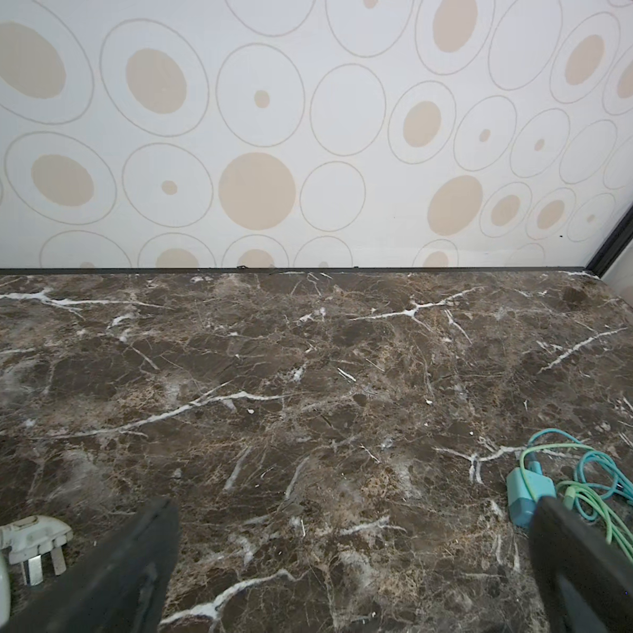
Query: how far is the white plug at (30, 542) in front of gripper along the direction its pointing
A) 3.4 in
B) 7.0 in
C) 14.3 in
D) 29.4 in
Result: A
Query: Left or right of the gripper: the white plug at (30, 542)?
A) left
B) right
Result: A
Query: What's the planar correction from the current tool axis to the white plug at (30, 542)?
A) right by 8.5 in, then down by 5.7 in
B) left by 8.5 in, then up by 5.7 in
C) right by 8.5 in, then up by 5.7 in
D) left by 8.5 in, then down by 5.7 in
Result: D
